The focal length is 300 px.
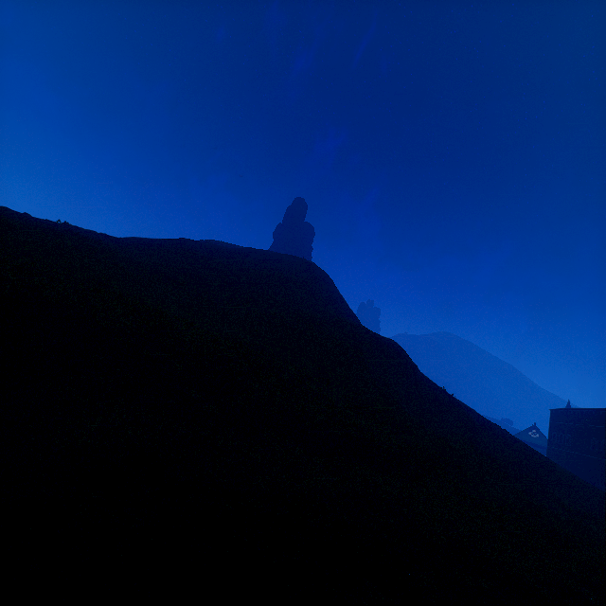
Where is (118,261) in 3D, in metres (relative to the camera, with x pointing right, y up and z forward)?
(-13.96, 3.12, 22.97)

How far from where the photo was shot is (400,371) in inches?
1177

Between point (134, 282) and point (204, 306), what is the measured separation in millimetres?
5296

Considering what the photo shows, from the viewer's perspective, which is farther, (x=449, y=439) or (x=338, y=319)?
(x=338, y=319)

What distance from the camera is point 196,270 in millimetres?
31094

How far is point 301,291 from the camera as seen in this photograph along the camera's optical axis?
39.2 meters

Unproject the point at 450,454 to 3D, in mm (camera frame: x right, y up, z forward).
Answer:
(8770, -8995, 18047)

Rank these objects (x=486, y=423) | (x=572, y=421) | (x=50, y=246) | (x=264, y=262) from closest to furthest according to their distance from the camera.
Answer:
(x=50, y=246)
(x=486, y=423)
(x=264, y=262)
(x=572, y=421)

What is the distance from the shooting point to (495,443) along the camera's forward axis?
2744 cm

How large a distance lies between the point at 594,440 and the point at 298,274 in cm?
4574

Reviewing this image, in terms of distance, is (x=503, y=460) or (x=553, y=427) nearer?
(x=503, y=460)

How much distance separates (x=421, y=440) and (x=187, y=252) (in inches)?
1215

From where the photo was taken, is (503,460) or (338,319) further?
(338,319)

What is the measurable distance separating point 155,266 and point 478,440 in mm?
32951

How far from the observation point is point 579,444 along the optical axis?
43.1 m

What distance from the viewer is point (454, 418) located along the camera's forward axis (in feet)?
95.9

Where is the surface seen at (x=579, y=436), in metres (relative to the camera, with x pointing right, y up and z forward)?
(39.77, -19.17, 43.66)

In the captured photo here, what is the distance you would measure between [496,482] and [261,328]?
1901 cm

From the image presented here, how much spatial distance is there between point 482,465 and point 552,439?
43.1 meters

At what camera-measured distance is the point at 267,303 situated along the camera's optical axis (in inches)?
1184

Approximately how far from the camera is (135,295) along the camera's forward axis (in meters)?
18.2

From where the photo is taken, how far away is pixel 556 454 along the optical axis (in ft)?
158

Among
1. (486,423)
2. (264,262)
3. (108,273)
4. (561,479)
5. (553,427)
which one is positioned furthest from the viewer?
(553,427)
